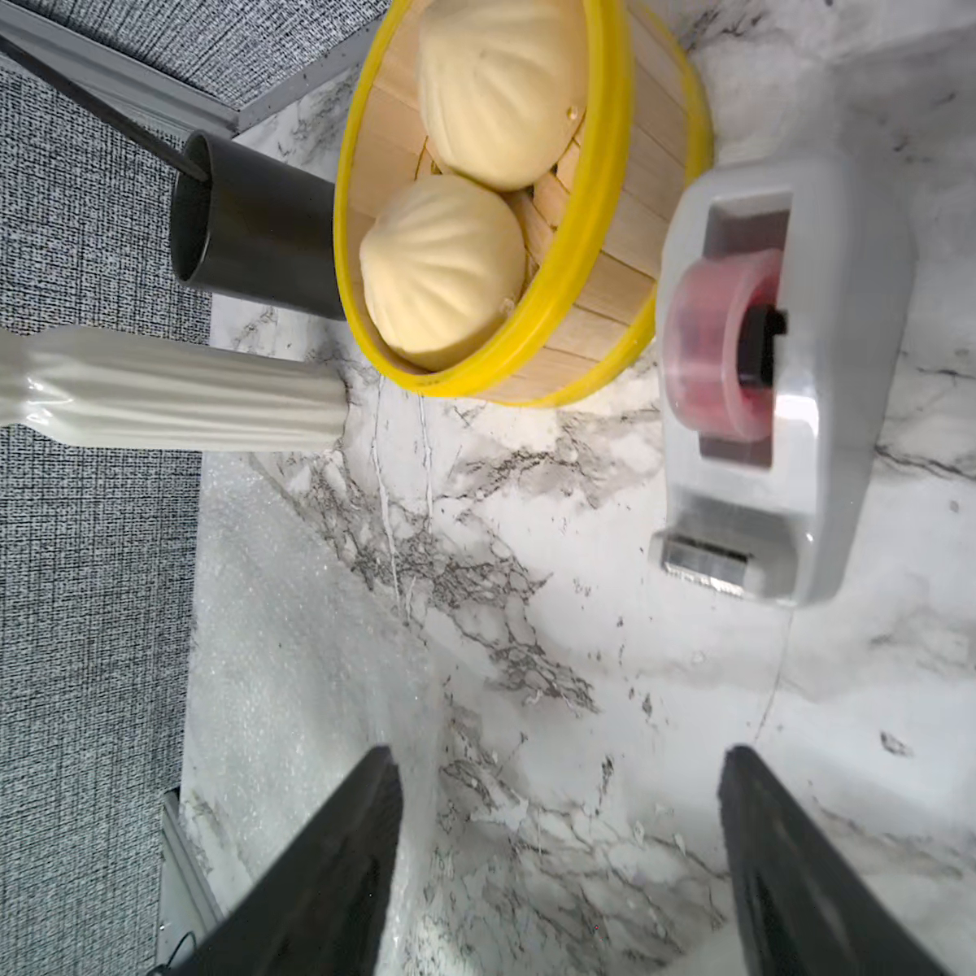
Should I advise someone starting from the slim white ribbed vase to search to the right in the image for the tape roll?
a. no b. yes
b. yes
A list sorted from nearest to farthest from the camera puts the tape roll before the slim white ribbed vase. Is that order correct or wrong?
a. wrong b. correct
b. correct
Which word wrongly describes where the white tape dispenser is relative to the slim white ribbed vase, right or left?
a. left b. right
a. left
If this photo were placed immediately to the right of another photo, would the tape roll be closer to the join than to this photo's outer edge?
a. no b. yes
a. no
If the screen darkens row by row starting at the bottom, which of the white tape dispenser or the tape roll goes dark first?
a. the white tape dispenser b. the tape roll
b. the tape roll
